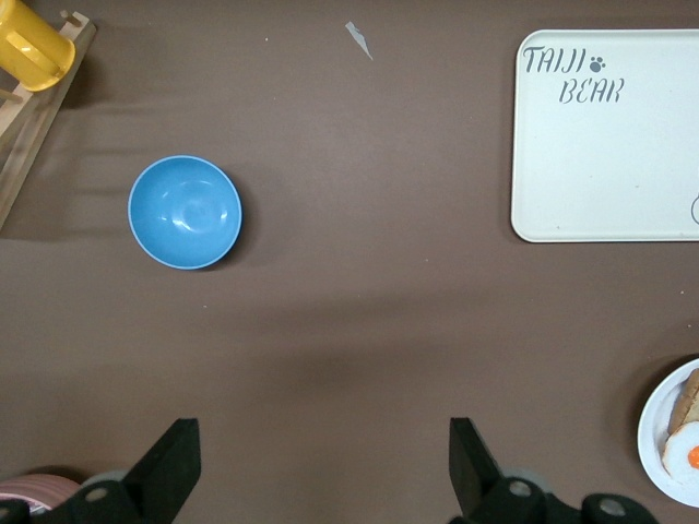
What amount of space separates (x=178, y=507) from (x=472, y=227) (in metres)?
0.488

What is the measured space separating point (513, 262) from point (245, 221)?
35.7 cm

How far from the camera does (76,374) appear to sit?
57.1cm

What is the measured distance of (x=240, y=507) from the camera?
0.598 metres

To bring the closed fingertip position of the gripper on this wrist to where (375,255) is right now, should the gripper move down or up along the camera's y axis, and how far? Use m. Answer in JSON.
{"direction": "up", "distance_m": 0.077}

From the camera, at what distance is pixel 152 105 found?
0.527 metres

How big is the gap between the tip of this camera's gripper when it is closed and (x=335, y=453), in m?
0.470

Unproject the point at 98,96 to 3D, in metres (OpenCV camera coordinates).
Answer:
(-0.317, -0.213, 0.524)

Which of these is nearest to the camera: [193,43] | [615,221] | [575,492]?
[193,43]

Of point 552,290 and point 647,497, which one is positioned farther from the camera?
point 647,497

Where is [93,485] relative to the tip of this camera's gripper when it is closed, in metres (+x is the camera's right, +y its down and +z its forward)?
(-0.055, -0.007, -0.059)

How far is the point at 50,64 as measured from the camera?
435 mm

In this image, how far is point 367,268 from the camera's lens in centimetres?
55.9

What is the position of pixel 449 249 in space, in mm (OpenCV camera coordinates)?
(127, -23, 558)

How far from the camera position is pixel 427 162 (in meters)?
0.543

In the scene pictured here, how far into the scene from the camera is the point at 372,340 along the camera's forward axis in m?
0.571

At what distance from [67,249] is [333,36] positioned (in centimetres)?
43.8

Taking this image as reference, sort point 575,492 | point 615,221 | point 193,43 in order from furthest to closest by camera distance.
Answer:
point 575,492 → point 615,221 → point 193,43

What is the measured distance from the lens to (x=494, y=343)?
0.574m

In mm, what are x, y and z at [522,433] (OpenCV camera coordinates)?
(239, 235, 591)

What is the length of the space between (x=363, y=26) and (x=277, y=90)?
0.131 meters

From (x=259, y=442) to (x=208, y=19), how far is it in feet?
1.824

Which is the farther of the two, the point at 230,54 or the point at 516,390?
the point at 516,390

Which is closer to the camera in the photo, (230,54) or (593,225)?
(230,54)

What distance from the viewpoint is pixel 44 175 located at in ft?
1.755

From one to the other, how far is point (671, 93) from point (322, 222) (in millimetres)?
474

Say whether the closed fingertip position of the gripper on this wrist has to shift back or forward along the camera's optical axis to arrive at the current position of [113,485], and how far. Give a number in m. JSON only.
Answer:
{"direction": "back", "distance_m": 0.056}
